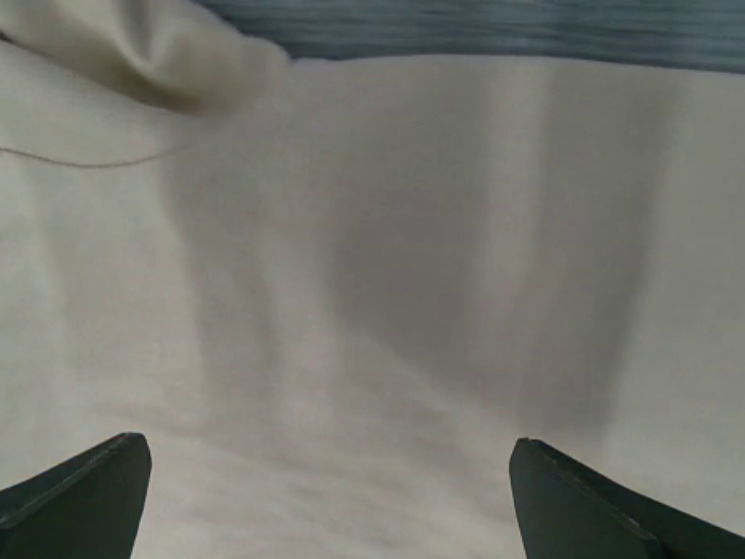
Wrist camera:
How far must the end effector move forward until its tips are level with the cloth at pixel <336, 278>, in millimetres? 40 mm
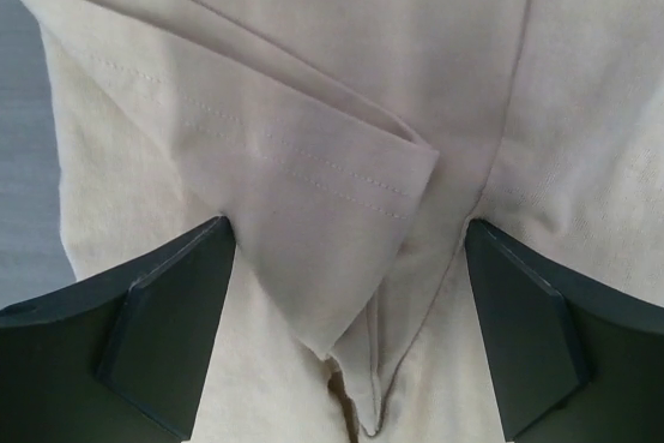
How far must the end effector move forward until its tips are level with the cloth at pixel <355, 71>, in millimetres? 29 mm
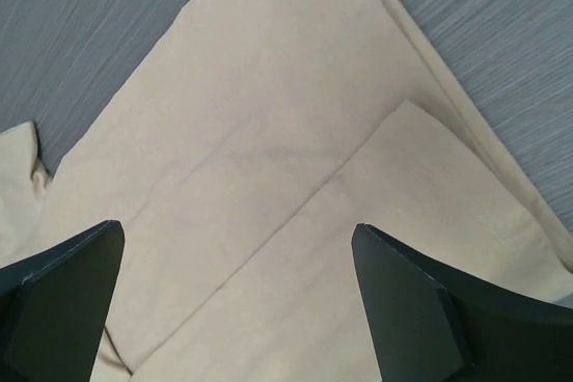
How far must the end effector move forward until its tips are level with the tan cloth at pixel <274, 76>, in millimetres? 170 mm
